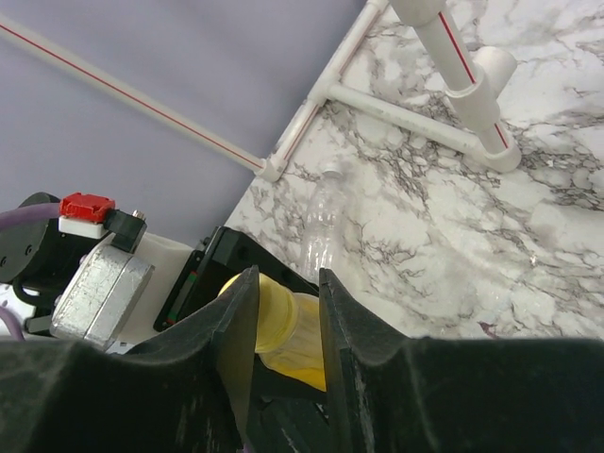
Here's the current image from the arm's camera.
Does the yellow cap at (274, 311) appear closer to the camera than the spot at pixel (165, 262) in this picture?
yes
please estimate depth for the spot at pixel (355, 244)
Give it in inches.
approximately 21.8 in
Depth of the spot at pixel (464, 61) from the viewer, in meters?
approximately 0.284 m
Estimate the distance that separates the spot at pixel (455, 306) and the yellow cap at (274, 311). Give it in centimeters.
approximately 34.7 cm
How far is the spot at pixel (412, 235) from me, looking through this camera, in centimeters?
approximately 49.8 cm
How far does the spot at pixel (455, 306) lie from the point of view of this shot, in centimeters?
approximately 43.4 cm
